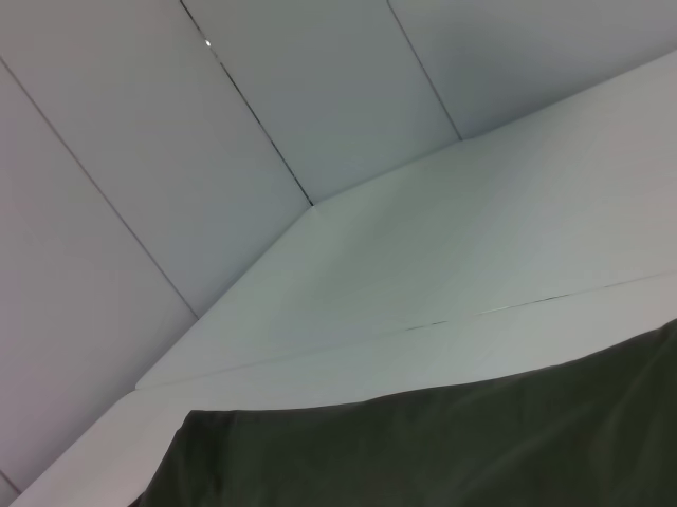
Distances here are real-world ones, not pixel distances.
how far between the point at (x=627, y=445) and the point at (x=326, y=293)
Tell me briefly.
Approximately 22.7 in.
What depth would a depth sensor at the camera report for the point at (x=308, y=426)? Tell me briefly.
Looks like 22.7 in.
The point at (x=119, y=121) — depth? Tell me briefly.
I'd estimate 45.5 in.
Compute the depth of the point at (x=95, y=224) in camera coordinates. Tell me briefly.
It's roughly 43.4 in from the lens.
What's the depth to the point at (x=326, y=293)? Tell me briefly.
The camera is 35.3 in from the point at (x=326, y=293).
